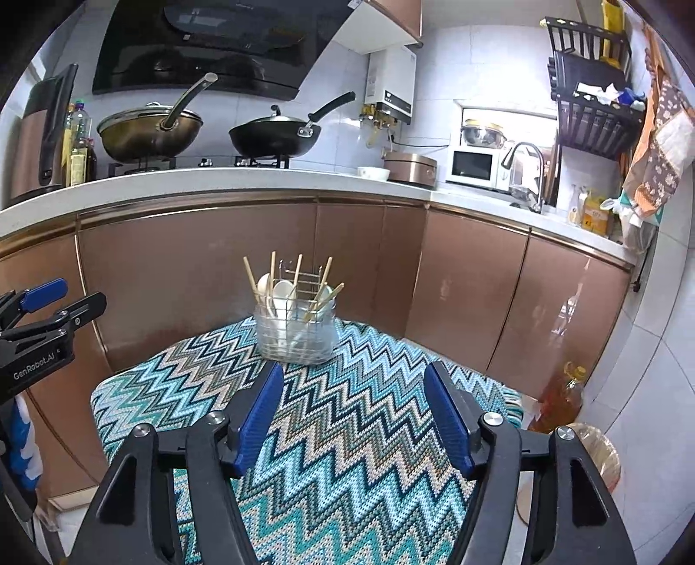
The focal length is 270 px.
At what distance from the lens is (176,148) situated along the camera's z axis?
528mm

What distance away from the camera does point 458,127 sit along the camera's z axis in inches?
53.16

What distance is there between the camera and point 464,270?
3.421ft

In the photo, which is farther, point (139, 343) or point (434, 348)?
point (434, 348)

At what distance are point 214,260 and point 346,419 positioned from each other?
1.335ft

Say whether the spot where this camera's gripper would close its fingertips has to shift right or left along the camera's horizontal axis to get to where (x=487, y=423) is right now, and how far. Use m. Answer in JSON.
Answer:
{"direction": "right", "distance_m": 0.041}

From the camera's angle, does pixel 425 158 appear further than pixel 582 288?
Yes

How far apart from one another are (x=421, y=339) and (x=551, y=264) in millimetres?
709

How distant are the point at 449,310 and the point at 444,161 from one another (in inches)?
39.20

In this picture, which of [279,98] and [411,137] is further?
[411,137]

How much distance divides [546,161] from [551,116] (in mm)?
304

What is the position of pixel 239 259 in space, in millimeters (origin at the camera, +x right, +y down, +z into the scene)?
(-253, -81, 550)

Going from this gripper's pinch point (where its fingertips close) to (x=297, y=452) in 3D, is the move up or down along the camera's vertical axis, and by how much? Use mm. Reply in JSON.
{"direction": "down", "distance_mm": 166}

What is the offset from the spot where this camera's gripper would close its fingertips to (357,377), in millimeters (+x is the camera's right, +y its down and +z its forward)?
(5, 108, 333)

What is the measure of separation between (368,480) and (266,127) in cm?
87.4

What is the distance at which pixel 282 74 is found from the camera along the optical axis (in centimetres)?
80.5

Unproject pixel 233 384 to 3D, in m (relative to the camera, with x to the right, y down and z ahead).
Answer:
(-0.200, 0.148, 0.399)

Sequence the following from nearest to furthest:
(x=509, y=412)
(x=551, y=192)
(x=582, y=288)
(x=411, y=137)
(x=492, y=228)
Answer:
(x=509, y=412)
(x=582, y=288)
(x=492, y=228)
(x=551, y=192)
(x=411, y=137)

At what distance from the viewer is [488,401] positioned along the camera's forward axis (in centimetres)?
41.2

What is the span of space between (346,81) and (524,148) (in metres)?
1.06

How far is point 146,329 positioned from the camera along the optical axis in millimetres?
425

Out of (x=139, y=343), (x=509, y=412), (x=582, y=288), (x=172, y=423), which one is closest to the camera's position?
(x=172, y=423)

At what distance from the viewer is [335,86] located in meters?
1.13

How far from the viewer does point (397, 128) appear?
1.56 metres

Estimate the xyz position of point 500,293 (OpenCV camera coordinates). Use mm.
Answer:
(582, -11, 954)

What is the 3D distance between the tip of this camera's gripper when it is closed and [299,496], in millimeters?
229

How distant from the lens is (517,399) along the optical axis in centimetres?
41.4
